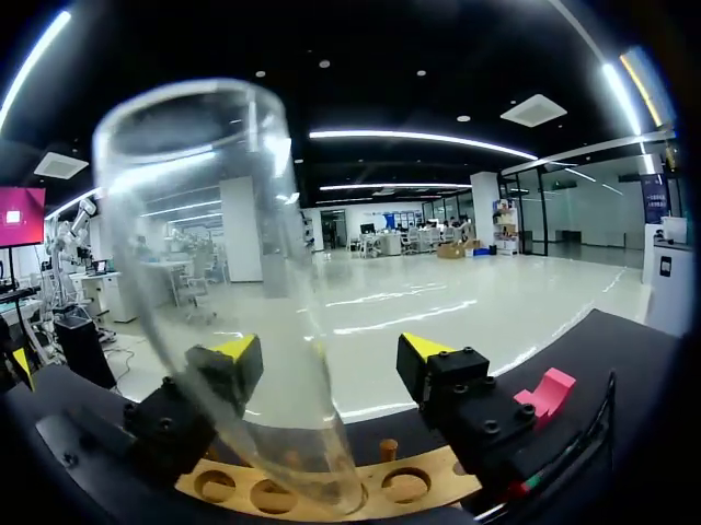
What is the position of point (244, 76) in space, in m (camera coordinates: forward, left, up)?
(2.080, 1.141, 2.240)

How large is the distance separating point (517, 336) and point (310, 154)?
4.777 metres

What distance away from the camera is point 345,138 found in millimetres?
4029

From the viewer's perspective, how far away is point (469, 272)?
3786mm

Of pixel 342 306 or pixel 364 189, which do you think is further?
pixel 364 189

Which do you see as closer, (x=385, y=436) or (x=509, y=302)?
(x=385, y=436)

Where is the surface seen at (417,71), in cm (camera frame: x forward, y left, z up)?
(223.4, -109.5, 246.3)

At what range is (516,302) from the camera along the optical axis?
218.0 cm

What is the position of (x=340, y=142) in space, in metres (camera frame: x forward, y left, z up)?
(4.198, -0.077, 2.215)

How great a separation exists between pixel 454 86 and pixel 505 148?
253.4cm

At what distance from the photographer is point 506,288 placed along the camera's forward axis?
271.0cm

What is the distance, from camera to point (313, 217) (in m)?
5.896

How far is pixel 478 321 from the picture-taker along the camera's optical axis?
1.984 m

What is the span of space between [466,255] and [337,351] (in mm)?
4809

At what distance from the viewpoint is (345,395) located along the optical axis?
1221 mm

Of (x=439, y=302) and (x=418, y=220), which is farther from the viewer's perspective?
(x=418, y=220)

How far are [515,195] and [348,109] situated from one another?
477.3 centimetres

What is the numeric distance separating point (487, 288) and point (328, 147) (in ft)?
12.751

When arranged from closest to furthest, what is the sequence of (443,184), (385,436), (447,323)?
(385,436)
(447,323)
(443,184)

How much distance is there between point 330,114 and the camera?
127.94 inches

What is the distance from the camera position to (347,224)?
591.7cm

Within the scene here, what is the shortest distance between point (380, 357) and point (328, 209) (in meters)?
4.725

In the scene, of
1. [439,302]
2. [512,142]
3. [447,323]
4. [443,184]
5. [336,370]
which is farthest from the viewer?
[443,184]
